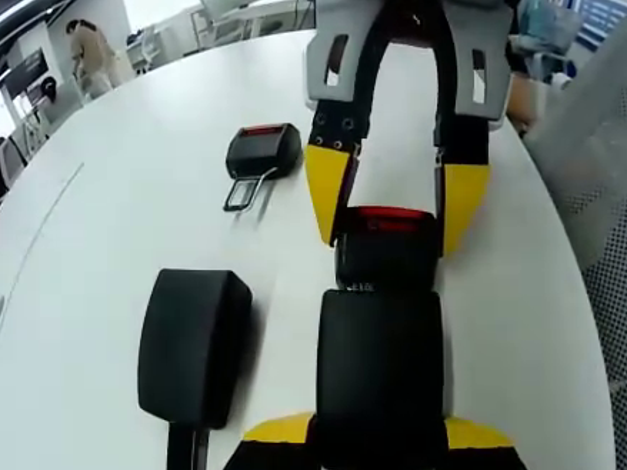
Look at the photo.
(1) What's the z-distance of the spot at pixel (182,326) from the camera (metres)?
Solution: I'd say 0.130 m.
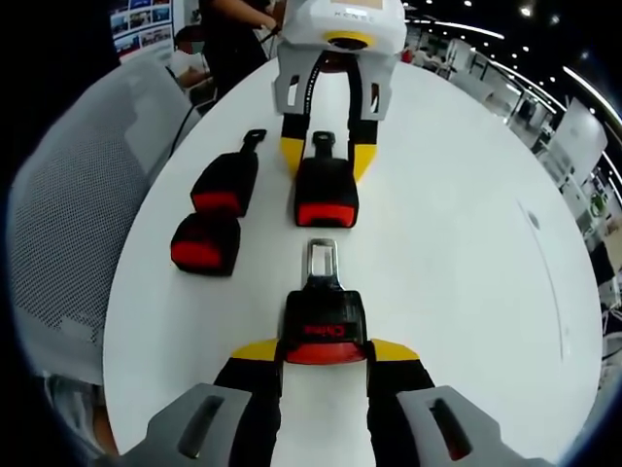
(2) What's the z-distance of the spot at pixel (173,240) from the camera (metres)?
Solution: I'd say 0.130 m.
